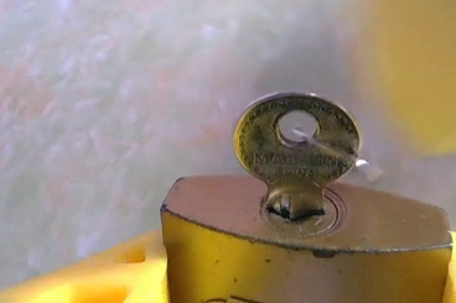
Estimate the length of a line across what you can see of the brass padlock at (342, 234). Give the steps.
Actual span ≈ 4.4 cm
Endpoints: (164, 234), (450, 234)
Span in the image = 450 - 164 = 286 px
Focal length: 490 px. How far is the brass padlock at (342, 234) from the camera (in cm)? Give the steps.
Distance = focal length × actual span / span in the image = 490 × 4.4 / 286 = 7.5 cm
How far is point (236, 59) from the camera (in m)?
0.358
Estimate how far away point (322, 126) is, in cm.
7.5
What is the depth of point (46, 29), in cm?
46.3
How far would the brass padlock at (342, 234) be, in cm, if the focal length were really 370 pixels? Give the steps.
Distance = focal length × actual span / span in the image = 370 × 4.4 / 286 = 5.7 cm
